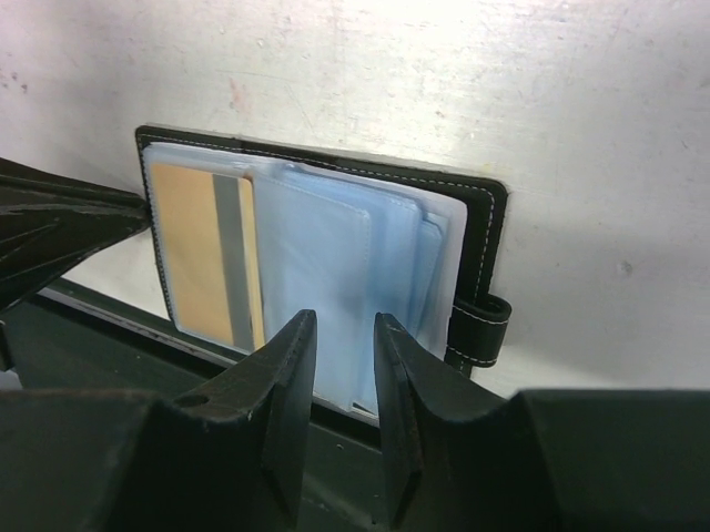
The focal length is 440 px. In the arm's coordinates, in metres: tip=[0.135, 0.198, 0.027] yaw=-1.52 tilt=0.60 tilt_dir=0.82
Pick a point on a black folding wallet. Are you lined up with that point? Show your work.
Black folding wallet: pixel (479, 316)
Spot straight below the gripper: (359, 302)
Offset right in the picture ≈ 0.042 m
Offset up in the picture ≈ 0.004 m
Picture right, in the arm's axes = (cos(yaw), sin(yaw)) = (cos(-1.52), sin(-1.52)) = (0.051, -0.999)
Picture up, in the arm's axes = (-sin(yaw), cos(yaw)) = (0.999, 0.051)
Move = offset right * picture right + offset up * picture up = 0.042 * (0.051, -0.999) + 0.004 * (0.999, 0.051) = (0.006, -0.042) m
Target = tip + move = (0.135, 0.198) + (0.006, -0.042) = (0.141, 0.156) m
Distance to move = sqrt(0.006^2 + (-0.042)^2) = 0.042 m
Lined up (within 0.02 m)? 0.042 >= 0.02, so no
